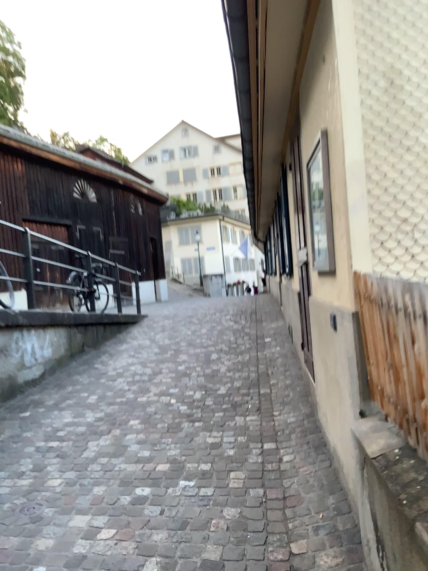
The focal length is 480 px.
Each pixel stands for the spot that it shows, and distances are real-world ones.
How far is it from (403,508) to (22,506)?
2227 millimetres

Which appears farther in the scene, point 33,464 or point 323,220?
point 33,464

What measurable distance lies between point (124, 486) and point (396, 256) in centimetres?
203

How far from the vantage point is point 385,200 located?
199cm

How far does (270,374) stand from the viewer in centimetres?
497

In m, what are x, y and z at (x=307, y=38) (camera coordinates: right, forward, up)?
(0.56, 2.81, 1.42)

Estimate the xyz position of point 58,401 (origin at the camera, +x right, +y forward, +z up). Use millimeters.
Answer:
(-1499, 4621, -1181)

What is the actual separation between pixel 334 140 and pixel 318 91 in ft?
1.48

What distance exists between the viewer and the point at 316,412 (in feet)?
11.5

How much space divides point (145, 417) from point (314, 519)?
1.97 m

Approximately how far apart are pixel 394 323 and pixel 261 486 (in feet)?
5.21

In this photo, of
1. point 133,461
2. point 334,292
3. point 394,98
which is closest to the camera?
point 394,98

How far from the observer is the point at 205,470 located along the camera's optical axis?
9.69 ft

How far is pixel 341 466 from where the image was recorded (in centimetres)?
238

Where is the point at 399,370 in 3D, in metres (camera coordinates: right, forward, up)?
(0.61, 1.57, -0.30)

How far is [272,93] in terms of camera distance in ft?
13.0

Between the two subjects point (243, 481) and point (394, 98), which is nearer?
point (394, 98)

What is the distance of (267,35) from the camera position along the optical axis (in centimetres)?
284

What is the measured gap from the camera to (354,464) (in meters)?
1.89

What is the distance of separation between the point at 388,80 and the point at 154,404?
3.31m

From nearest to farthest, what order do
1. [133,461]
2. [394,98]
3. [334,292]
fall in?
1. [394,98]
2. [334,292]
3. [133,461]

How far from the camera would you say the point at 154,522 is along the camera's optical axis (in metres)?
2.46

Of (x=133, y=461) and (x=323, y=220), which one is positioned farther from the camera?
(x=133, y=461)
